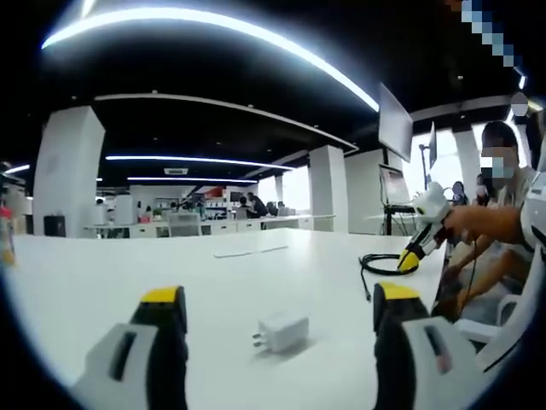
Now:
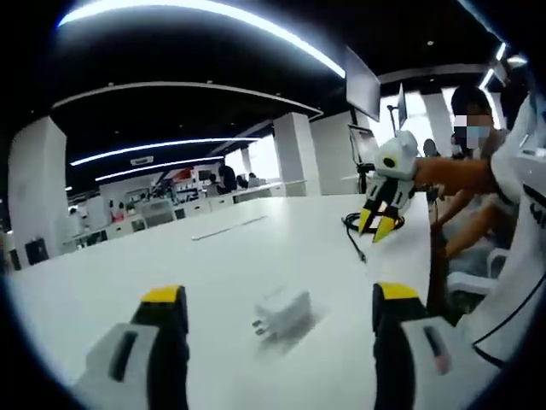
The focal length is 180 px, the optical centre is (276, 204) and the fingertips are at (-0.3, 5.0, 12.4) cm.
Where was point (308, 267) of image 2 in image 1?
[315, 299]
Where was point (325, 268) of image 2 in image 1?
[331, 302]
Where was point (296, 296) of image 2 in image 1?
[296, 320]
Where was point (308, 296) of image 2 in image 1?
[307, 322]
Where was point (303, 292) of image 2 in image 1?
[303, 318]
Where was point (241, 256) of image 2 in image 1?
[255, 279]
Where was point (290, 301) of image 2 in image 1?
[289, 323]
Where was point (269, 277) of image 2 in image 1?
[277, 302]
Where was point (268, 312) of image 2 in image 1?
[268, 329]
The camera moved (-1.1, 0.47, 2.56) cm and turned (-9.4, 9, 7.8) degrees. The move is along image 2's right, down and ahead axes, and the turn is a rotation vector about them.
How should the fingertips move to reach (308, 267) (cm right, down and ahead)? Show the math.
Match in image 1: (315, 299)
Lens distortion: too large to triangulate
Estimated depth ≈ 27.0 cm
Right of the camera ≈ 5.0 cm
Down from the camera ≈ 10.0 cm
Offset = (right, down, depth) − fingertips = (5.0, 10.0, 27.0) − (-0.3, 5.0, 12.4) = (5.3, 5.0, 14.6) cm
Would closing now pinch that exact spot? no
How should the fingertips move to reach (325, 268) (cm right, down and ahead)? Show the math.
Match in image 1: (331, 302)
Lens distortion: too large to triangulate
Estimated depth ≈ 25.6 cm
Right of the camera ≈ 7.5 cm
Down from the camera ≈ 9.8 cm
Offset = (right, down, depth) − fingertips = (7.5, 9.8, 25.6) − (-0.3, 5.0, 12.4) = (7.8, 4.8, 13.2) cm
Would closing now pinch that exact spot? no
